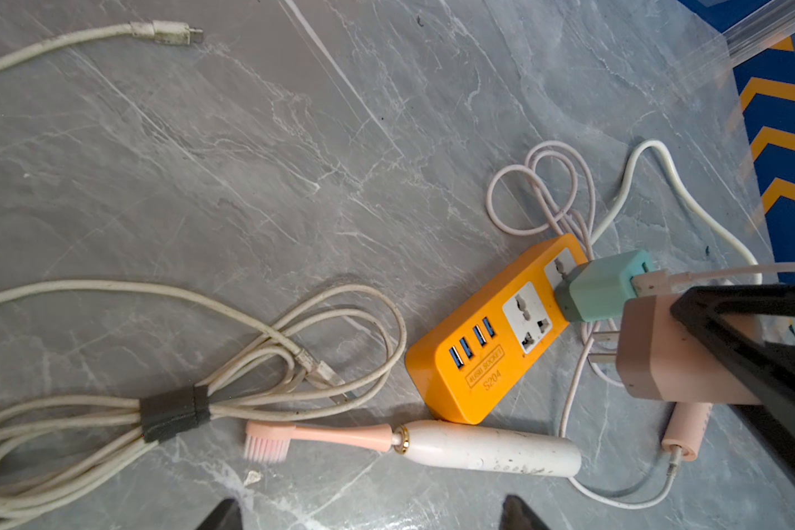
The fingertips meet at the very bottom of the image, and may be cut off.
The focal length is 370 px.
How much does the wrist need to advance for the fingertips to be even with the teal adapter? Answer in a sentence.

Along the tool axis, the teal adapter sits beyond the tool tip by 15.0 centimeters.

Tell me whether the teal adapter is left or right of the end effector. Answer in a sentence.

To bring the tool in line with the teal adapter, nudge it right.

